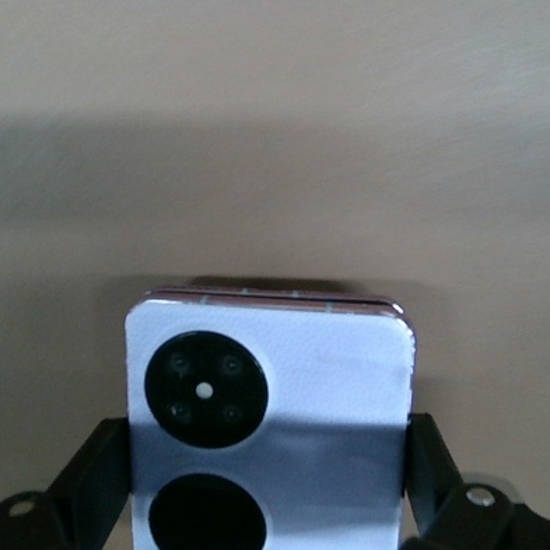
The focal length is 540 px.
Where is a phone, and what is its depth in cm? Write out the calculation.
Location: (269, 396)
Opposite edges: (130, 426), (406, 426)
Span in the image = 406 − 130 = 276 px
Real span ≈ 7.0 cm
Depth = focal length × real span ÷ span in the image = 540 × 7.0 ÷ 276 = 13.7 cm
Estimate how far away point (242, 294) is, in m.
0.144
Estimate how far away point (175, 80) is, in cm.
15.4
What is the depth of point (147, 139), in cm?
15.7
